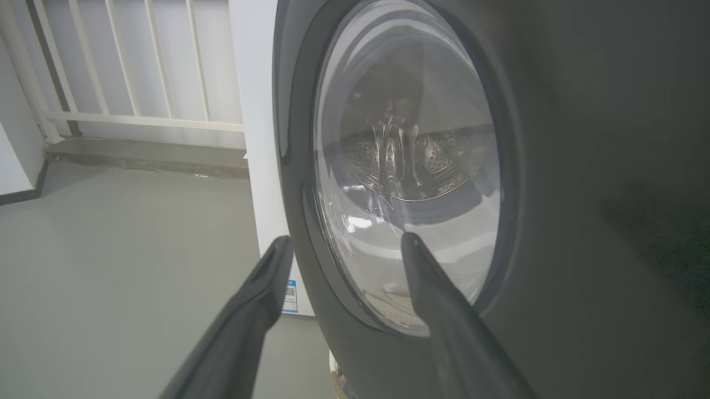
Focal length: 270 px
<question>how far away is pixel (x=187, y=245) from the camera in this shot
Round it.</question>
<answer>about 84 cm</answer>
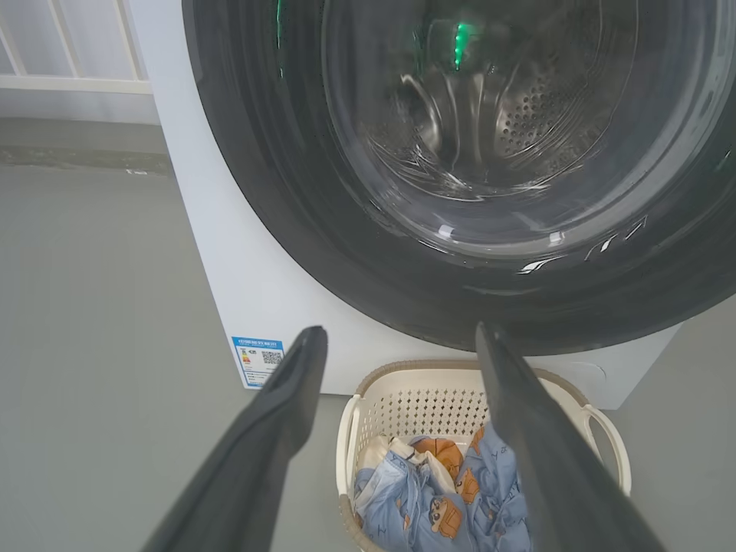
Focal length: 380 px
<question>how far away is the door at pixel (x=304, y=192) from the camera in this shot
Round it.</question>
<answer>about 35 cm</answer>
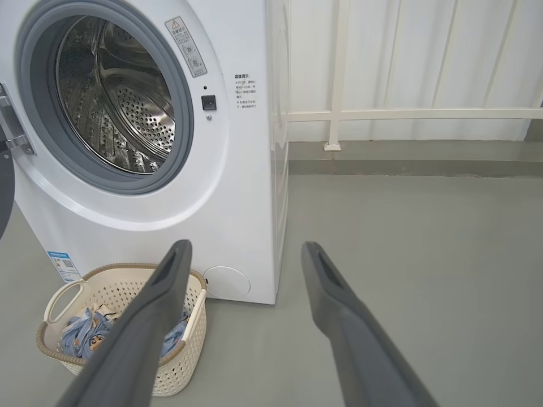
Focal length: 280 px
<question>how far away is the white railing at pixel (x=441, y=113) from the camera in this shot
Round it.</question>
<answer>about 117 cm</answer>
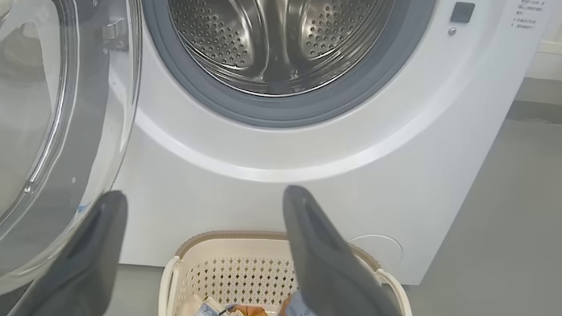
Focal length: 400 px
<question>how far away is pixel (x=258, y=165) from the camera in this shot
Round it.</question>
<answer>about 56 cm</answer>
